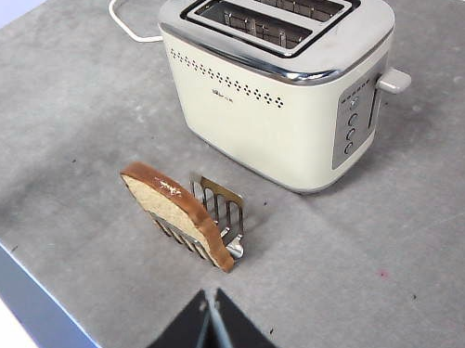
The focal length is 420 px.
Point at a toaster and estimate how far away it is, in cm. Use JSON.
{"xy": [282, 79], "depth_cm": 38.3}
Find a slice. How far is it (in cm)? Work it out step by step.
Location: (161, 197)
Edge pixels: (125, 169), (224, 245)
Span in the image = √((224 - 125)² + (245 - 169)²) = 125 px
Actual span ≈ 12.0 cm
Distance from the camera = focal length · actual span / span in the image = 420 · 12.0 / 125 = 40.3 cm
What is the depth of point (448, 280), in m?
0.43
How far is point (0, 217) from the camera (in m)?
0.58
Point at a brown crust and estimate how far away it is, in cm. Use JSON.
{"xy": [138, 170], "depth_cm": 38.3}
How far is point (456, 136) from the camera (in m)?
0.53
